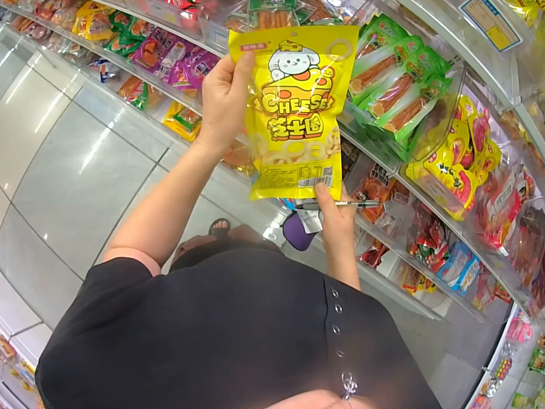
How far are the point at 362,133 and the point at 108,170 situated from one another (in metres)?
1.35

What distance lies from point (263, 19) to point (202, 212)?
1.01 meters

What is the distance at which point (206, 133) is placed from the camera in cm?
30.2

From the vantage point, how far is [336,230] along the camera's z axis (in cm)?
40.0

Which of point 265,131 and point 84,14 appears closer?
point 265,131

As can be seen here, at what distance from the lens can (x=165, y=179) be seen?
12.24 inches

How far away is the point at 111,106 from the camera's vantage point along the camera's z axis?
123.8cm

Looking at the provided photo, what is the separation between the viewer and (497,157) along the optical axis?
0.49 metres

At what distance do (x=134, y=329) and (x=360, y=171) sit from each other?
0.78m

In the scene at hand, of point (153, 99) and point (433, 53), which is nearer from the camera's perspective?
point (433, 53)

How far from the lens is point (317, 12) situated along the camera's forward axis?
1.570 ft

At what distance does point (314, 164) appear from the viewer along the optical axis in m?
0.36

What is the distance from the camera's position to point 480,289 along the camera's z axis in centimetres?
83.7

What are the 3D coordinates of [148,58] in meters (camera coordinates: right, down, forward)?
(-0.361, -0.433, 0.651)

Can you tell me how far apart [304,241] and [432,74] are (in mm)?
494

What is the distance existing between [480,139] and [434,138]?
141mm

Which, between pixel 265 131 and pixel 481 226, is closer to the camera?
pixel 265 131

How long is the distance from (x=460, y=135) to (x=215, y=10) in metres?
0.58

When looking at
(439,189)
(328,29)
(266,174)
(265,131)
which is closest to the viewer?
(328,29)

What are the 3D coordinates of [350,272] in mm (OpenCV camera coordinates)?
(126, 110, 414)

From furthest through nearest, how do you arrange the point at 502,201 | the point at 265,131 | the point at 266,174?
the point at 502,201 → the point at 266,174 → the point at 265,131

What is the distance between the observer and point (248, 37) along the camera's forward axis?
25.1 centimetres

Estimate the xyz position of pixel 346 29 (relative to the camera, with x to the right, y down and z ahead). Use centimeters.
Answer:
(8.5, -19.3, 24.5)
